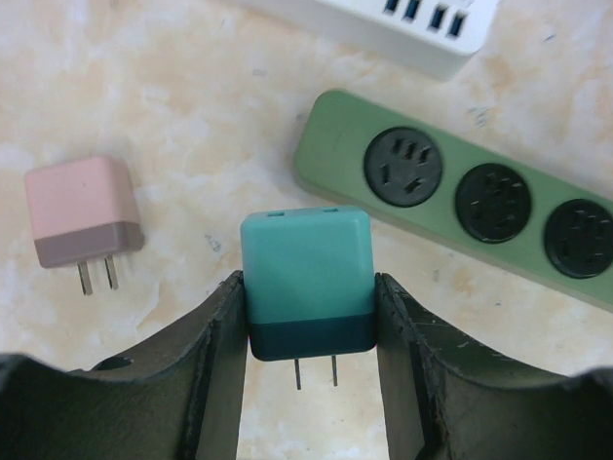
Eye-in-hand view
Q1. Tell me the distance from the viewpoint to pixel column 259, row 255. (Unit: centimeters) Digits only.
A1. 12.6

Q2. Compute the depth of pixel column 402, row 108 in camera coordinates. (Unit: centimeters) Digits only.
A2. 21.9

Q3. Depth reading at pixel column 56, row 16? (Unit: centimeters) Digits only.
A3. 21.6

